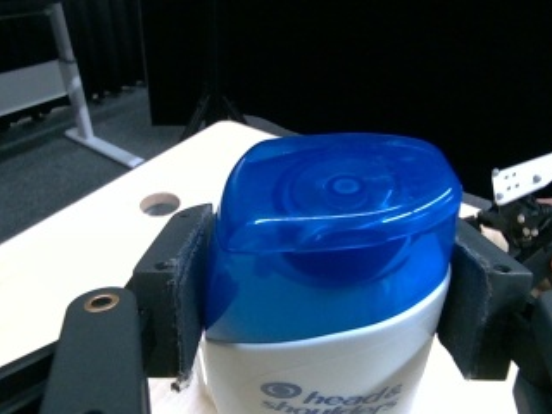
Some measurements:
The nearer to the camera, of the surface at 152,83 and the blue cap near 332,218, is the blue cap near 332,218.
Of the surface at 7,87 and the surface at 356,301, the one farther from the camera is the surface at 7,87.
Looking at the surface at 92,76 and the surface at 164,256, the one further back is the surface at 92,76.
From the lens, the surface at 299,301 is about 7.2 centimeters away.
